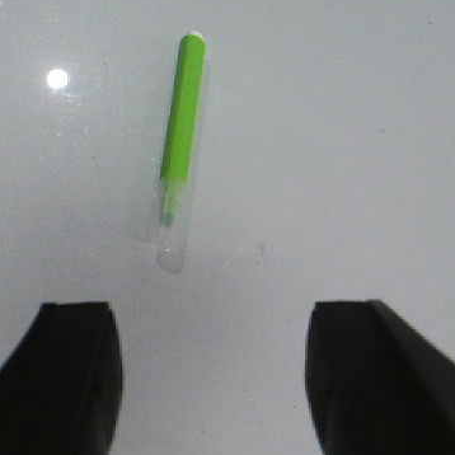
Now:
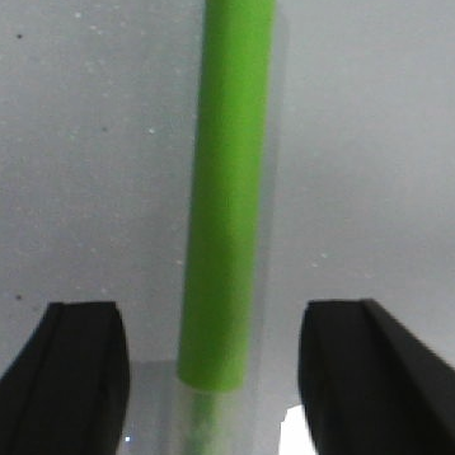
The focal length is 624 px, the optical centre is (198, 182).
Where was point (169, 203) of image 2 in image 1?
[159, 124]
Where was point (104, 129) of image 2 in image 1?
[134, 97]
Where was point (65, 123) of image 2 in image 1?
[119, 94]
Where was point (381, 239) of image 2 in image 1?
[244, 139]
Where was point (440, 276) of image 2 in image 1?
[267, 153]
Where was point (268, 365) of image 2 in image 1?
[197, 185]
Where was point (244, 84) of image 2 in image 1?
[190, 74]
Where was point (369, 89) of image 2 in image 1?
[239, 87]
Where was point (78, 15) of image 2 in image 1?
[126, 57]
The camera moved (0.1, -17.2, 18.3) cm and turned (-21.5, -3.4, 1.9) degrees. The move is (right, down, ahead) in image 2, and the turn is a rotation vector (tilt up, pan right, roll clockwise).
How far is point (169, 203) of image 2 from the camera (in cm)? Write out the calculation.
In image 1: (159, 124)
Lens distortion: small
Without the rotation = (159, 124) rotated by (21.5, 3.4, -1.9) degrees = (188, -132)
Shift in y = -132 - 203 = -335 px
Pixels from centre = -132 - 182 = -314 px
Depth = (focal length * move down - pixels from centre * move ahead) / shift = (624 * (-17.2) - (-314) * 18.3) / (-335) = (-10732.8 - (-5746.2)) / (-335) = -4986.6 / (-335) = 14.9 cm
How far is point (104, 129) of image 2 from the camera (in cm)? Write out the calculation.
In image 1: (134, 97)
Lens distortion: small
Without the rotation = (134, 97) rotated by (21.5, 3.4, -1.9) degrees = (158, -164)
Shift in y = -164 - 129 = -293 px
Pixels from centre = -164 - 182 = -346 px
Depth = (focal length * move down - pixels from centre * move ahead) / shift = (624 * (-17.2) - (-346) * 18.3) / (-293) = (-10732.8 - (-6331.8)) / (-293) = -4401 / (-293) = 15.0 cm
